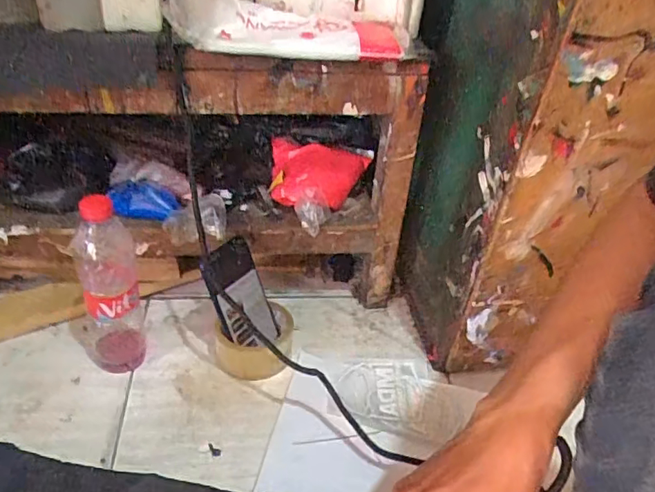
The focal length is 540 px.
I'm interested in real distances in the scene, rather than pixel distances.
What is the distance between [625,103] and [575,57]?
0.256 ft

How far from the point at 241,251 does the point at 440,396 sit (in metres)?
0.30

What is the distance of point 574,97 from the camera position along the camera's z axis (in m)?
0.48

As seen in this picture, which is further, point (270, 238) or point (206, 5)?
point (270, 238)

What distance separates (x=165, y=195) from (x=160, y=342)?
0.19m

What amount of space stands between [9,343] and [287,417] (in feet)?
1.19

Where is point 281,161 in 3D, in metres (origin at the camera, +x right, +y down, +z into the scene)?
(-0.063, -0.115, 0.734)

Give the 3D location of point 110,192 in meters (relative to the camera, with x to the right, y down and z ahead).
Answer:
(-0.273, -0.067, 0.676)

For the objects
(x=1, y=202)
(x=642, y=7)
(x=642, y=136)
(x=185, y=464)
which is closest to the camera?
(x=642, y=7)

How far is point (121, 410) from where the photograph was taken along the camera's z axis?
2.028ft

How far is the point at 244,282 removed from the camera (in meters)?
0.66

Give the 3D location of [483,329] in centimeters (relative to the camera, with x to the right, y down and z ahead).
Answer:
(18.7, 10.0, 64.5)

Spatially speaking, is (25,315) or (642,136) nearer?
(642,136)

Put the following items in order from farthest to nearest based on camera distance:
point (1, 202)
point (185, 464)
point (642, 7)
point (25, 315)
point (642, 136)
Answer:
point (25, 315), point (1, 202), point (185, 464), point (642, 136), point (642, 7)

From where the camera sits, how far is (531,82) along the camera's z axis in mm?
490

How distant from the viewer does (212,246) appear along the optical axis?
2.108 feet

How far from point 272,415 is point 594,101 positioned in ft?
1.54

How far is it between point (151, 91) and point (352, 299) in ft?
1.32

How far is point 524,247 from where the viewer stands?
1.882 ft

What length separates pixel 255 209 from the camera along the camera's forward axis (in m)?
0.70

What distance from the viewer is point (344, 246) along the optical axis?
71.6 cm

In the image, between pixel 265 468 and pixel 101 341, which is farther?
pixel 101 341

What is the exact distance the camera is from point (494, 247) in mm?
568
